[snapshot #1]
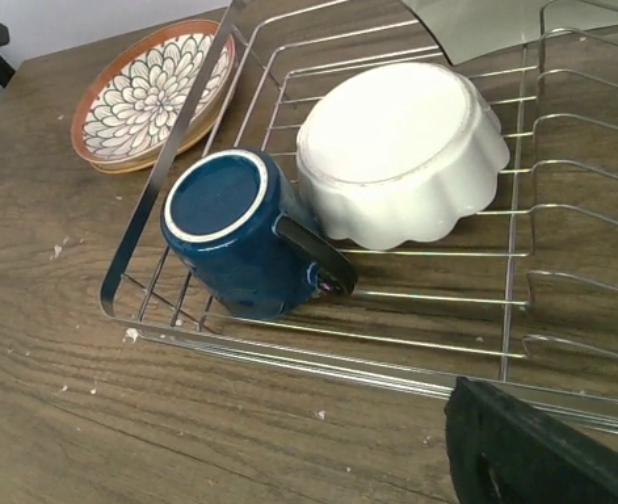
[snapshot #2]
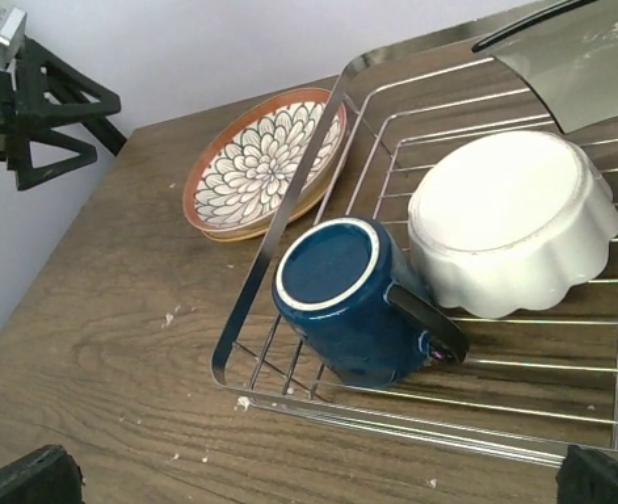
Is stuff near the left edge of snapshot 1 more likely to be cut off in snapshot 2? no
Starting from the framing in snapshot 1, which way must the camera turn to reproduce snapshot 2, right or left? left
